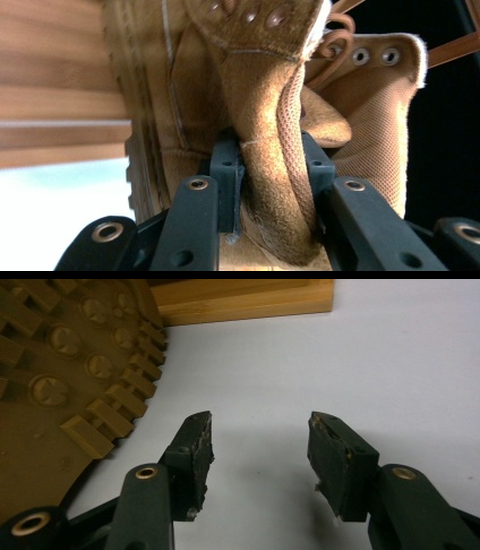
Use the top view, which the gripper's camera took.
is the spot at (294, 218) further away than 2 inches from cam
Yes.
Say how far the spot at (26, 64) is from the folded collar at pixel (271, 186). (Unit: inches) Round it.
Roughly 6 inches.
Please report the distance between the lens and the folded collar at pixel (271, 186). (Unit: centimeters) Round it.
Roughly 8 centimeters.
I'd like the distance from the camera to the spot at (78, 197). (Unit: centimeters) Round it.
Roughly 30 centimeters.
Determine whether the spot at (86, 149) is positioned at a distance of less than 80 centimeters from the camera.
Yes.
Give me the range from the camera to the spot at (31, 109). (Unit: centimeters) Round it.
Roughly 13 centimeters.
